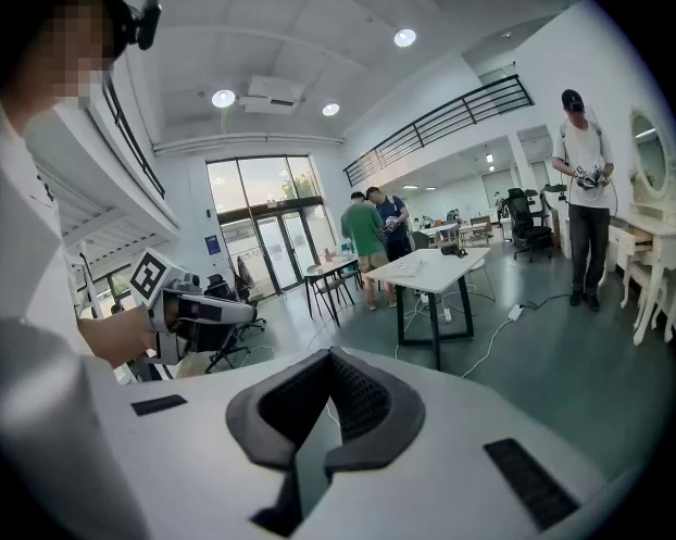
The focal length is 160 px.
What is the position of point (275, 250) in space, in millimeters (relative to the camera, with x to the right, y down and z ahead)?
(-1894, -591, 4732)

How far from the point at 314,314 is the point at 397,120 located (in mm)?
5939

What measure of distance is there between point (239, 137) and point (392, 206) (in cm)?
474.0

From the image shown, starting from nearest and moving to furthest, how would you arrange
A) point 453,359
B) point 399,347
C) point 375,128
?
point 453,359
point 399,347
point 375,128

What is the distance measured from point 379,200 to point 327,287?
56.35 inches

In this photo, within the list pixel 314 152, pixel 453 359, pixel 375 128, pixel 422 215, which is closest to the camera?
pixel 453 359

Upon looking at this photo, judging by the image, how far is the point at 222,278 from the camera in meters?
2.631

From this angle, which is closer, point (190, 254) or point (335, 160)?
point (190, 254)

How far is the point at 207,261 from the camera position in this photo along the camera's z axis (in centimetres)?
338.9

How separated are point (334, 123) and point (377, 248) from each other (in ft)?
19.396

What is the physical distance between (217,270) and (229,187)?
246.7 cm

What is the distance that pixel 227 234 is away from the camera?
3923mm

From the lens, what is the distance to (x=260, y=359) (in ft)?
5.850

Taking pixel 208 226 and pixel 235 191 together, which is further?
pixel 235 191

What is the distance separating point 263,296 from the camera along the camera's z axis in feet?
14.649

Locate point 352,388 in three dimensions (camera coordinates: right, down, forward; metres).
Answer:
(0.008, 0.065, 0.078)

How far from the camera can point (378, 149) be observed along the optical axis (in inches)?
186.02

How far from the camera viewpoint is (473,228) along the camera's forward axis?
3.463 meters

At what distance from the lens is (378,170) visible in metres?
5.057

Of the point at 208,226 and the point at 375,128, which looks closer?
the point at 208,226

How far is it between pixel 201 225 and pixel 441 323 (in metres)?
5.156

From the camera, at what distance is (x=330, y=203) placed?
18.810 feet

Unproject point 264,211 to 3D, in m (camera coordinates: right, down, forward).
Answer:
(-2.229, -1.789, 4.542)
